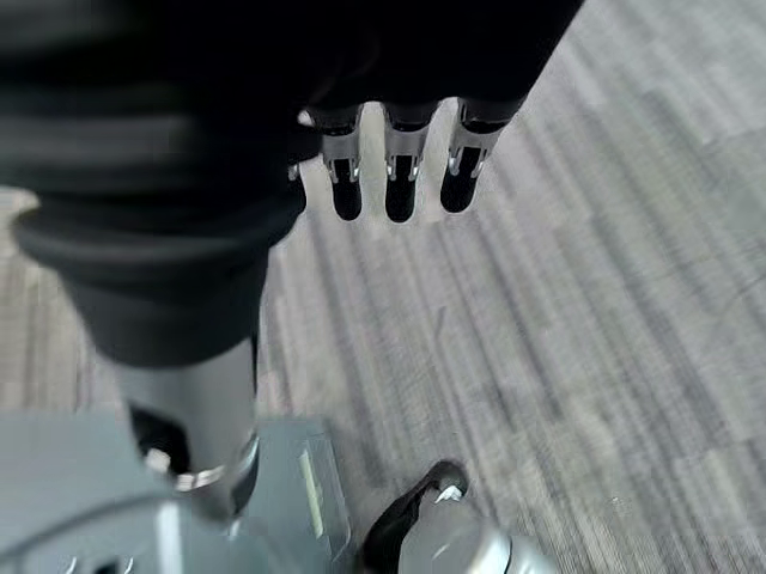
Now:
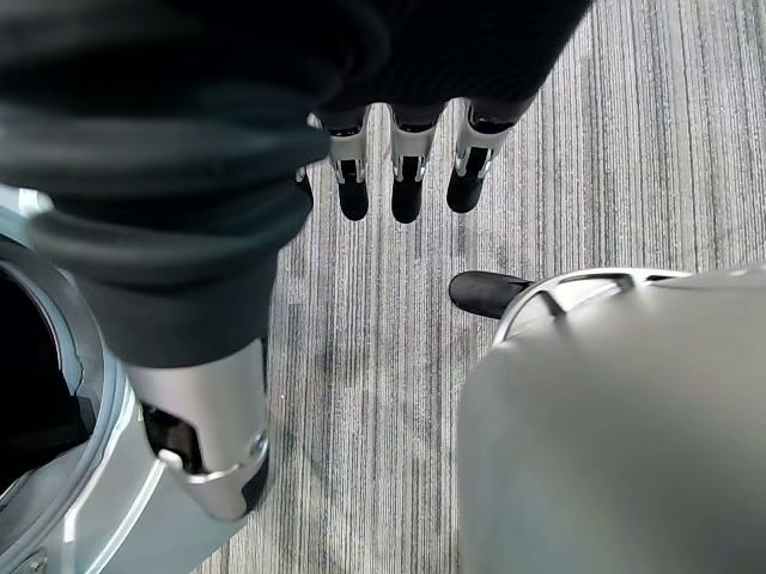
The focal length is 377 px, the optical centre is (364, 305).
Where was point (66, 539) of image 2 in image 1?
out of view
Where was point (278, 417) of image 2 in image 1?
out of view
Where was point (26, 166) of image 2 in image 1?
on the gripper
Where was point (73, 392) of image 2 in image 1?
out of view
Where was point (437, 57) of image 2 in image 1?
on the gripper
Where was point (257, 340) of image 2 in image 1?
on the gripper
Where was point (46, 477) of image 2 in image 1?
out of view
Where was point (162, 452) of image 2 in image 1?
on the gripper
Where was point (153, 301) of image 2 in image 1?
on the gripper
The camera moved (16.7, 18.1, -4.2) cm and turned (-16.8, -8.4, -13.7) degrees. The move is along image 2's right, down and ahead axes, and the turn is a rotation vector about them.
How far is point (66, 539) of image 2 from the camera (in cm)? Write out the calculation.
Match in image 1: out of view, so can't triangulate
Estimated depth ≈ 35.3 cm
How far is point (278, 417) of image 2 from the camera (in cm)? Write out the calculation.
Match in image 1: out of view, so can't triangulate
Estimated depth ≈ 67.2 cm
